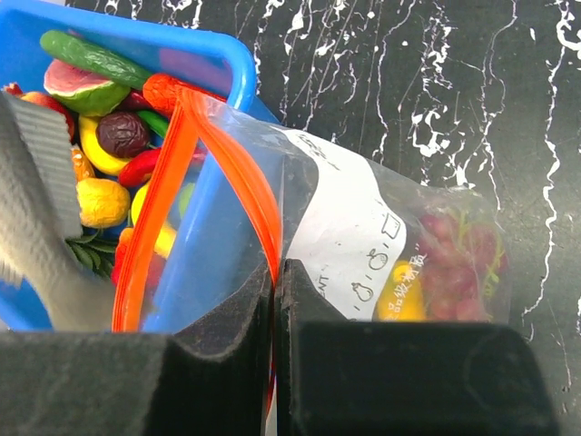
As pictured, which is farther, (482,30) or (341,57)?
(341,57)

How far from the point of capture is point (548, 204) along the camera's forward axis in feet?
0.954

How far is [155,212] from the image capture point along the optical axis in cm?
17.7

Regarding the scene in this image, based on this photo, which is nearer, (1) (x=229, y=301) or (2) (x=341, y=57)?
(1) (x=229, y=301)

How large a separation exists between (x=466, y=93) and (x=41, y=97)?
439 millimetres

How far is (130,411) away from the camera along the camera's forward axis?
34 millimetres

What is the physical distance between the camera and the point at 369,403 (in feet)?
0.098

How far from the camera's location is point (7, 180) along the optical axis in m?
0.189

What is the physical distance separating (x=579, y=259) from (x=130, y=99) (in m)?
0.453

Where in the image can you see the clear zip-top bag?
(369, 228)

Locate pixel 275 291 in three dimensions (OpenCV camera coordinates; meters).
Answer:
(-0.005, 0.023, 0.126)

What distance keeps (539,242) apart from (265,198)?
9.79 inches

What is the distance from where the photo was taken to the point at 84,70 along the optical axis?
1.379ft

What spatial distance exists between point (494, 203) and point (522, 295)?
7.3cm

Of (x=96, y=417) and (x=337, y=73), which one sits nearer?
(x=96, y=417)

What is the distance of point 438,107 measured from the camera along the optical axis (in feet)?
1.105

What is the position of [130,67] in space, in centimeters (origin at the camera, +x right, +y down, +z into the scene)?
(-16.4, -15.4, 40.5)

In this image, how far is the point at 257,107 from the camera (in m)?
0.330
